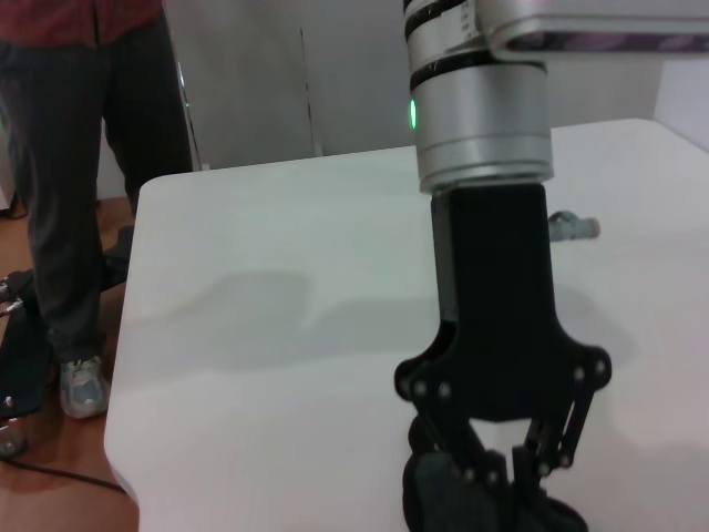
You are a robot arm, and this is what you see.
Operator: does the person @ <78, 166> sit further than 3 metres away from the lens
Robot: no
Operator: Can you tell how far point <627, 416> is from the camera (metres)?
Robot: 0.401
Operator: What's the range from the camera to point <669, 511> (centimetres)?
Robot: 34.6
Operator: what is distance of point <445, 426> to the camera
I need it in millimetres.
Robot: 264
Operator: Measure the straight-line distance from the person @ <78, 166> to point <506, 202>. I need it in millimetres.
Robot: 1049
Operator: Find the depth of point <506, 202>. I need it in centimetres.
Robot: 26.6
